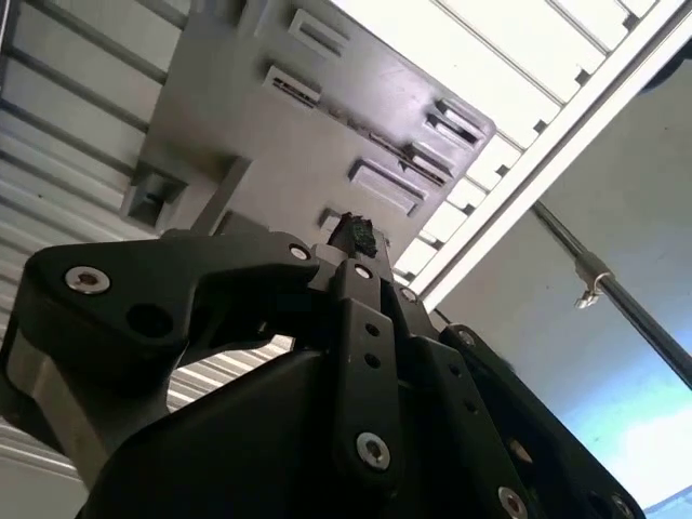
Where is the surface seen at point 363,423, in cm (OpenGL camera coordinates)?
(0.3, -2.6, -6.7)

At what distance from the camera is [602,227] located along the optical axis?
1.254 meters

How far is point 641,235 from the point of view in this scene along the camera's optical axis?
4.166 ft

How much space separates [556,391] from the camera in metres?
1.629

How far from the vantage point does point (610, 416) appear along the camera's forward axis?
1728 millimetres

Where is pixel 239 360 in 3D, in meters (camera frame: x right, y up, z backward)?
(-0.107, -0.104, -0.435)

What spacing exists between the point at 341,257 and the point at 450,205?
0.236m

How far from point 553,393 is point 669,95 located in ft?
3.569

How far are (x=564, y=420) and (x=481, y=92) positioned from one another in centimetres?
181.0

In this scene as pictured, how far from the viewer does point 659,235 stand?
127.1cm

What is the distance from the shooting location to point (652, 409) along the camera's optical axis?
5.624 feet

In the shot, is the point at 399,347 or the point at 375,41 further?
the point at 375,41

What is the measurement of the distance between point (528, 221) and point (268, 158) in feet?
3.583

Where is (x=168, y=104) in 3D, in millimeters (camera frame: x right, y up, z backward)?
(-124, 108, -298)

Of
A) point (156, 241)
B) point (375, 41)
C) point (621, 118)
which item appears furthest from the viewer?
point (621, 118)

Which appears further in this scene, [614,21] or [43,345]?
[614,21]

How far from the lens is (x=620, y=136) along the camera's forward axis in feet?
3.644

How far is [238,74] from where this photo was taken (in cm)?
28.7

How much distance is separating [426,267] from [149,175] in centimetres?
23.6

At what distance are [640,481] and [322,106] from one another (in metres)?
2.497

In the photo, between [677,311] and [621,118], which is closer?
[621,118]

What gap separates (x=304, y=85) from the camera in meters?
0.280

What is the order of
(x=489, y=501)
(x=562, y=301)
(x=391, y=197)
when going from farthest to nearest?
(x=562, y=301) → (x=391, y=197) → (x=489, y=501)
